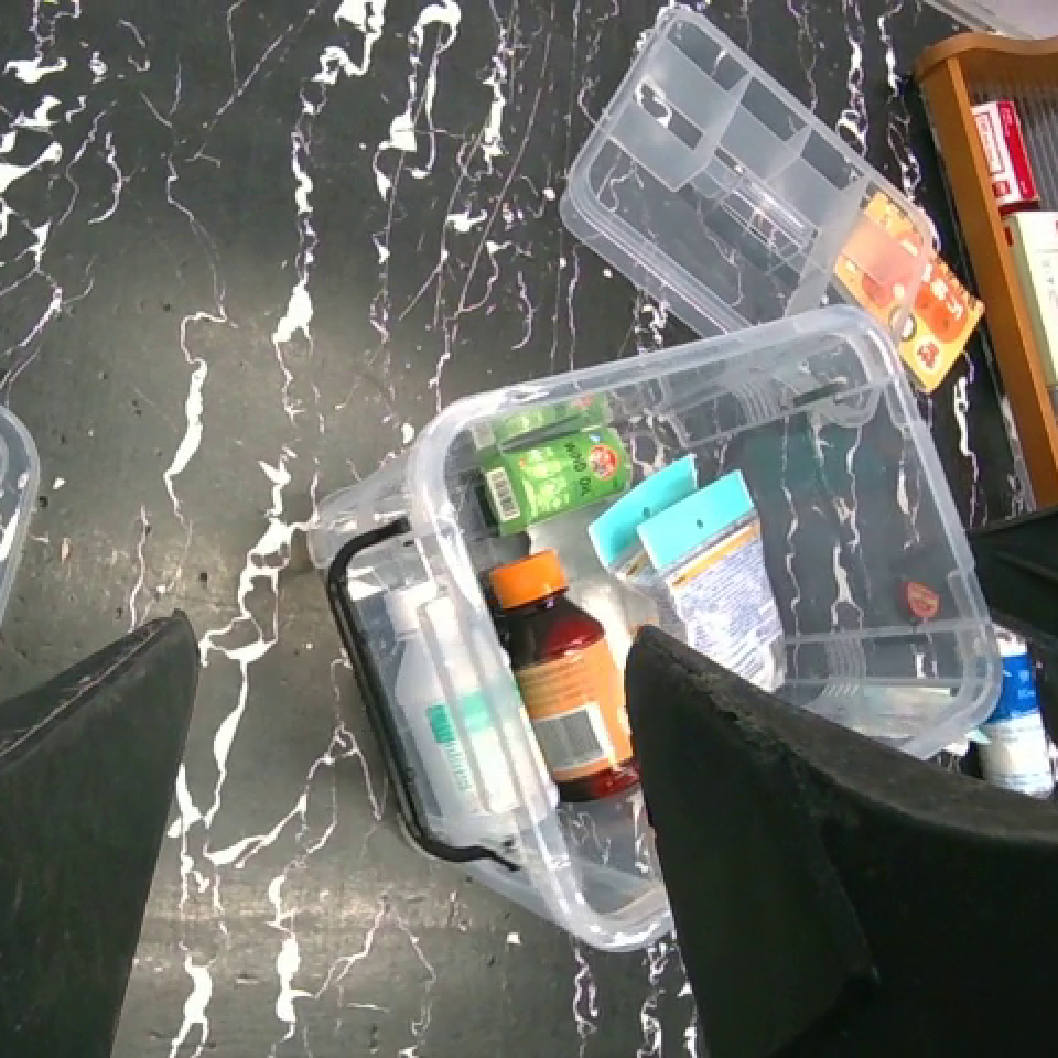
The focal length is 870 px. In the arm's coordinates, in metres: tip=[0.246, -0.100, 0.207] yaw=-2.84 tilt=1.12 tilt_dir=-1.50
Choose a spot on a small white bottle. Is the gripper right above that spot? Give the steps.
Small white bottle: at (435, 737)
Spot straight below the gripper: (192, 676)
Offset right in the picture ~ 0.082 m
Offset up in the picture ~ -0.021 m
Picture right, in the arm's axes = (cos(yaw), sin(yaw)) = (cos(-2.84), sin(-2.84)) = (-0.955, -0.297)
Picture up, in the arm's axes = (-sin(yaw), cos(yaw)) = (0.297, -0.955)
Move = offset right * picture right + offset up * picture up = 0.082 * (-0.955, -0.297) + (-0.021) * (0.297, -0.955) = (-0.085, -0.004) m
New position = tip + move = (0.246, -0.100) + (-0.085, -0.004) = (0.161, -0.104) m
Length of the move = sqrt((-0.085)**2 + (-0.004)**2) = 0.085 m
Lined up (within 0.02 m)? 0.085 >= 0.02, so no
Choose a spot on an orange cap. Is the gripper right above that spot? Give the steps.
Orange cap: at (532, 578)
Spot straight below the gripper: (192, 676)
Offset right in the picture ~ 0.124 m
Offset up in the picture ~ 0.040 m
Picture right, in the arm's axes = (cos(yaw), sin(yaw)) = (cos(-2.84), sin(-2.84)) = (-0.955, -0.297)
Picture up, in the arm's axes = (-sin(yaw), cos(yaw)) = (0.297, -0.955)
Move = offset right * picture right + offset up * picture up = 0.124 * (-0.955, -0.297) + 0.040 * (0.297, -0.955) = (-0.107, -0.075) m
New position = tip + move = (0.246, -0.100) + (-0.107, -0.075) = (0.139, -0.175) m
Length of the move = sqrt((-0.107)**2 + (-0.075)**2) = 0.131 m
Lined up (within 0.02 m)? 0.131 >= 0.02, so no
